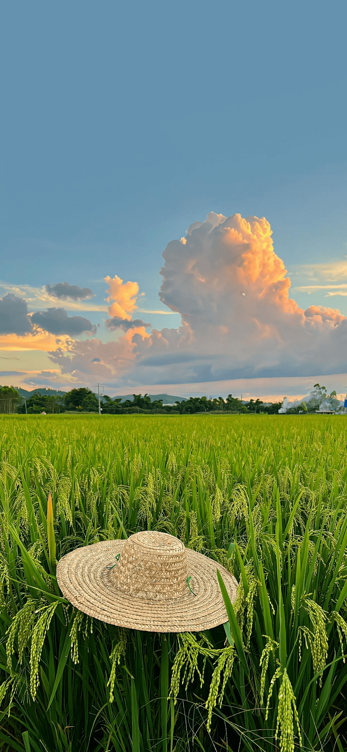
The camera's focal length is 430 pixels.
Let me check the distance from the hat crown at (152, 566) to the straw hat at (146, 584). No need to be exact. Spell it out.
Forty-nine millimetres
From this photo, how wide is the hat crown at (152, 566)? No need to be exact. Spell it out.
One hundred seventy-three millimetres
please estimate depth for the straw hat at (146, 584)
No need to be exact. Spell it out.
Nine hundred ninety millimetres
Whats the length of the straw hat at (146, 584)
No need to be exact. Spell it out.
Four hundred fifteen millimetres
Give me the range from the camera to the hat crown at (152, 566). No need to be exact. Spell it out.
Nine hundred seventy-nine millimetres
